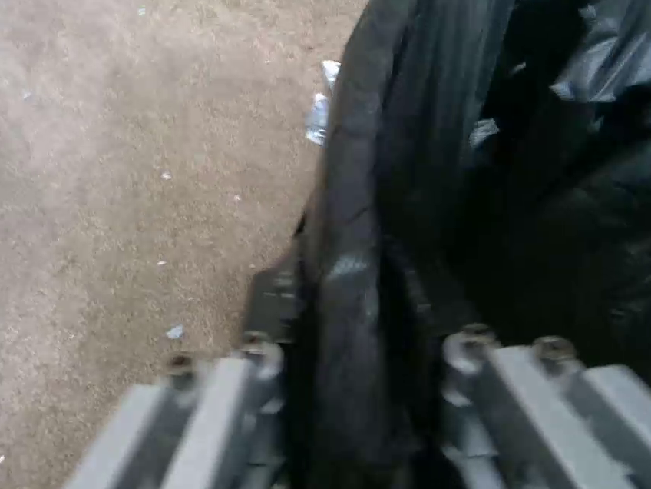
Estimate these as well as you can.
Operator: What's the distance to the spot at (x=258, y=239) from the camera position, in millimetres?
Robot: Approx. 371 millimetres
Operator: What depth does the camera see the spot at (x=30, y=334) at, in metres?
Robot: Approx. 0.289 metres
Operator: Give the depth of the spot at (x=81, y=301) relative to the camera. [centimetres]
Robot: Approx. 30.5 centimetres
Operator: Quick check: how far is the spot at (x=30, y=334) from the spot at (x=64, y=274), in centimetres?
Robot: Approx. 4.2 centimetres
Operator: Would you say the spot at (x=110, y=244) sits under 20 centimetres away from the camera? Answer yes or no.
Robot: No
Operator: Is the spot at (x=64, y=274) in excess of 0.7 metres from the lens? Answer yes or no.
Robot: No
